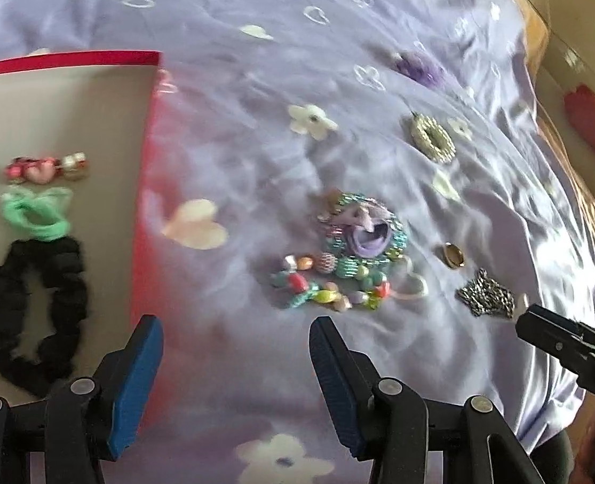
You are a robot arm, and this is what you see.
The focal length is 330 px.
- the spot at pixel (492,216) observed depth (m): 0.302
- closest to lens, the spot at pixel (104,53) or the spot at pixel (468,208): spot at pixel (104,53)
- camera depth of the spot at pixel (5,230) (m): 0.141
- the spot at pixel (179,300) depth from viewpoint (m): 0.159
- point-to-point distance the spot at pixel (492,216)–the spot at pixel (104,53) (m): 0.402
